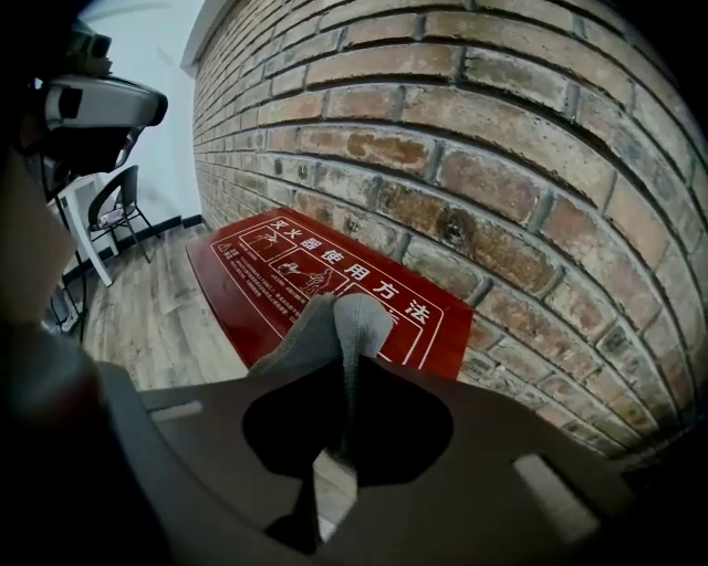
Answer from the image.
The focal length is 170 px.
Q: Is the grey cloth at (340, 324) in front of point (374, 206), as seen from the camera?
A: yes
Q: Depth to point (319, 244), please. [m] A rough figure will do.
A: approx. 0.21 m
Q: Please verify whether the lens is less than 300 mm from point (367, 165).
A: yes
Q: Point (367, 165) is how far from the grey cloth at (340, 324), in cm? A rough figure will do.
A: approx. 20 cm
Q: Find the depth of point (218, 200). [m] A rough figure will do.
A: approx. 0.68 m
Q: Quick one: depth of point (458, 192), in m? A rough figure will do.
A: approx. 0.15 m
